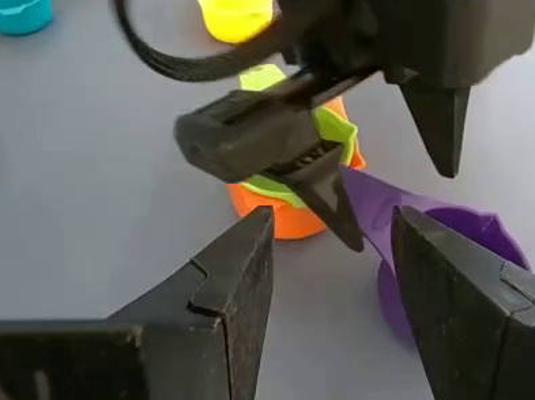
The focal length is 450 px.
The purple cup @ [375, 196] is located 5 inches from the end effector's fingertips.
